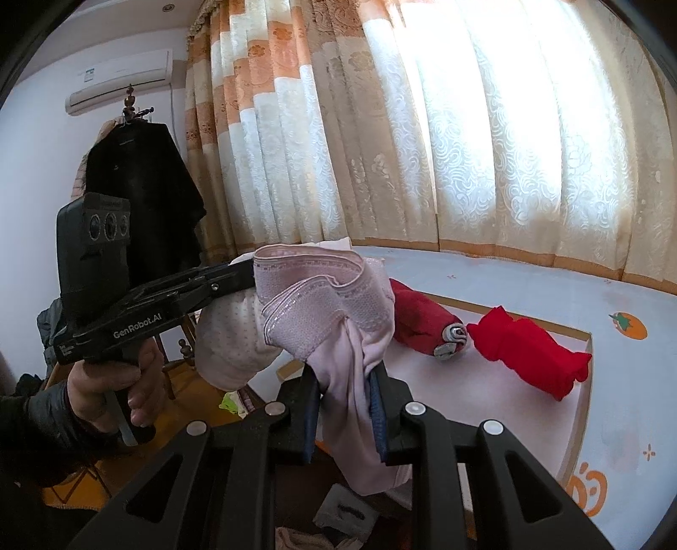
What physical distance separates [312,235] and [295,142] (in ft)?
1.164

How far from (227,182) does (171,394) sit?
138.6 centimetres

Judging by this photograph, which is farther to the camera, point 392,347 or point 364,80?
point 364,80

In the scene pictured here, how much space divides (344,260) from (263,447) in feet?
0.235

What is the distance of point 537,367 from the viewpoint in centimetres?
20.1

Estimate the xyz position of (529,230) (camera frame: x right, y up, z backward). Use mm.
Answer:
(425, 137, -465)

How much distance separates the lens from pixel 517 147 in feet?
1.279

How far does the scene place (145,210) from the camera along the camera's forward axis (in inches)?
35.84

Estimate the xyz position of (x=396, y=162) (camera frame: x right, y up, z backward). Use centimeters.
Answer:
(14.6, 34.6, -62.9)

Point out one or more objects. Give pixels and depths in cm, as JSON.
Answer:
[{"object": "pink garment", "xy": [334, 312], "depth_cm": 10.0}, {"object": "dotted garment", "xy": [231, 339], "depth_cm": 16.6}]

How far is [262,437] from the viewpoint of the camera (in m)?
0.064

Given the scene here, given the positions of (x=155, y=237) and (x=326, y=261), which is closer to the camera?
(x=326, y=261)

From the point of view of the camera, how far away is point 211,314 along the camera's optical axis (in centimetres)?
16.7

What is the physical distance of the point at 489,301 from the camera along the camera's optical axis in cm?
39.2

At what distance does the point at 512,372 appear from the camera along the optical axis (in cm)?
23.8

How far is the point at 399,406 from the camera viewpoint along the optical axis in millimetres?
81

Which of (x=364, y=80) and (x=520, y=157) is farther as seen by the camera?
(x=364, y=80)

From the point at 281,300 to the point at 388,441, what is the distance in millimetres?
65
